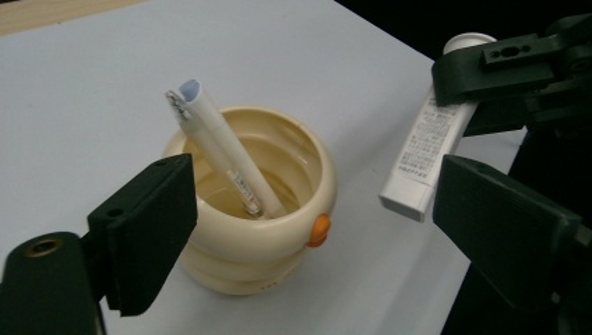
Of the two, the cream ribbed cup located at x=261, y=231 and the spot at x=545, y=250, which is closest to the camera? It's the spot at x=545, y=250.
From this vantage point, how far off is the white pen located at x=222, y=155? About 7.0in.
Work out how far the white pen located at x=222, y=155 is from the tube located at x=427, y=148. Close to 4.3in.
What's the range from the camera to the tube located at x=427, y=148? That's 5.1in.
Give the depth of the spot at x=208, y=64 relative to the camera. Looks like 14.1in.
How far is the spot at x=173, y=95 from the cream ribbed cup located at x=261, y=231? About 3.2in.
